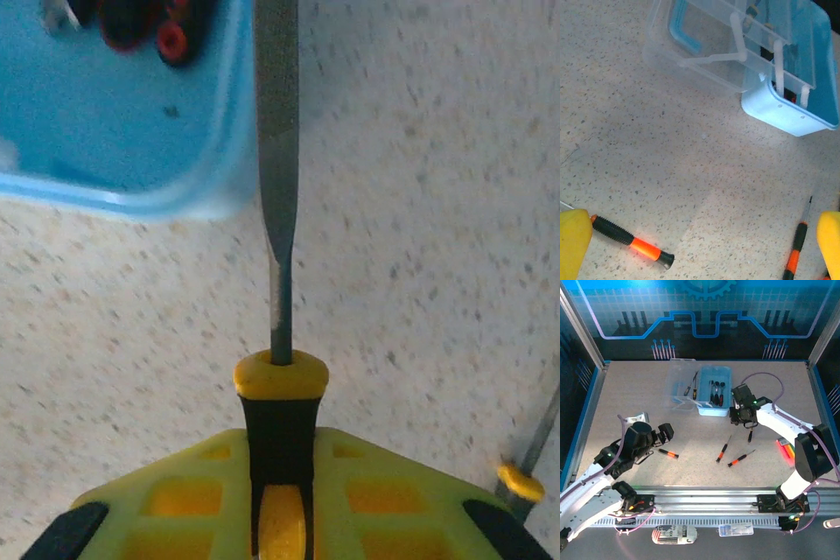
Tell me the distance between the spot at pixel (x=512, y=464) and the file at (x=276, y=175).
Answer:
5.9 inches
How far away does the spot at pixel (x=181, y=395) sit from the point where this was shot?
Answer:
7.1 inches
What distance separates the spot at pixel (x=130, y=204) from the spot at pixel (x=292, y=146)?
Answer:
2.0 inches
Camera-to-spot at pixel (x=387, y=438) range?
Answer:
6.7 inches
